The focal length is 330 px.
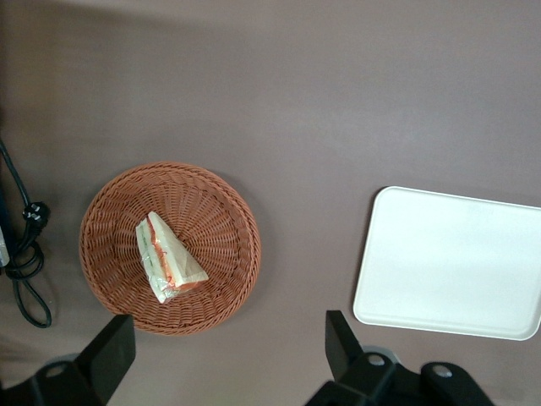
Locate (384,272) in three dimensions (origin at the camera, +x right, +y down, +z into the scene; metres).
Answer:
(0.208, 0.122, 0.610)

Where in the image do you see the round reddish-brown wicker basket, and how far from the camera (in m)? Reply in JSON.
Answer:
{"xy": [228, 211], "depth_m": 0.564}

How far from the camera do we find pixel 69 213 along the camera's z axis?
0.569 metres

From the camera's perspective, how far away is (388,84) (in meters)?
0.557

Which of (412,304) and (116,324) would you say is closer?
(116,324)

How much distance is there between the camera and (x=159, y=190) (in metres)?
0.554

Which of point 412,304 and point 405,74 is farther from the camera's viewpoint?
point 412,304

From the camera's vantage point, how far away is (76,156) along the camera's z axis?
55.4 cm

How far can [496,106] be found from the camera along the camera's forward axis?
1.871ft

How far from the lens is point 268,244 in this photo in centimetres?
59.5

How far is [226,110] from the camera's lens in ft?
1.811

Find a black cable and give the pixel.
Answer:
[25, 263]

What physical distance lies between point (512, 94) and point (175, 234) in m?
0.634

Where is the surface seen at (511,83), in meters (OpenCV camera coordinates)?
(0.414, -0.215, 0.565)

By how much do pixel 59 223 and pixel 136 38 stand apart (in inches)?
13.45

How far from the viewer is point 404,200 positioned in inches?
23.20

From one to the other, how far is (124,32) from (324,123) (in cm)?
35.7

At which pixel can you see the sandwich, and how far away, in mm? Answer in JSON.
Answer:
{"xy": [167, 258], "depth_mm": 489}

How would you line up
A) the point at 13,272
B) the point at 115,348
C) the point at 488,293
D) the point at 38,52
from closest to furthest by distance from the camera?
the point at 115,348
the point at 38,52
the point at 13,272
the point at 488,293

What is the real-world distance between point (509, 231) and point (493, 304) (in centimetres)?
14.5

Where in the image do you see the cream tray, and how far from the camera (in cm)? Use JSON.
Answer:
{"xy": [448, 263], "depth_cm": 61.3}
